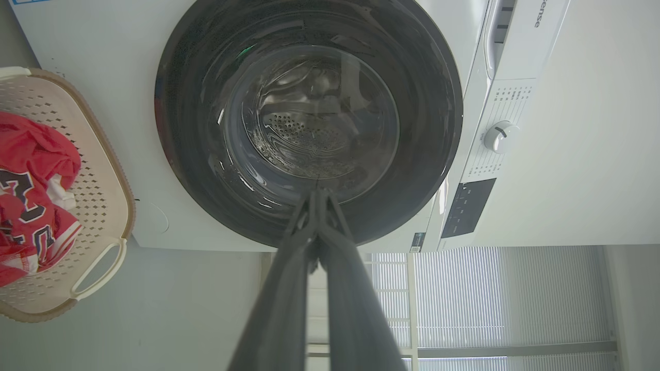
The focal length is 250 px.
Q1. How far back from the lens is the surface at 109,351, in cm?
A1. ~56 cm.

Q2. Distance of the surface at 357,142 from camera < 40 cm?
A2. No.

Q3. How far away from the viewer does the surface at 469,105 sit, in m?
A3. ~0.42 m.

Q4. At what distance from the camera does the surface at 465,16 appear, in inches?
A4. ~14 in.

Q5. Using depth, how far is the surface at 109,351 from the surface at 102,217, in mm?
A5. ~360 mm.

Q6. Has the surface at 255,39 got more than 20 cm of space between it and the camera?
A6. Yes.

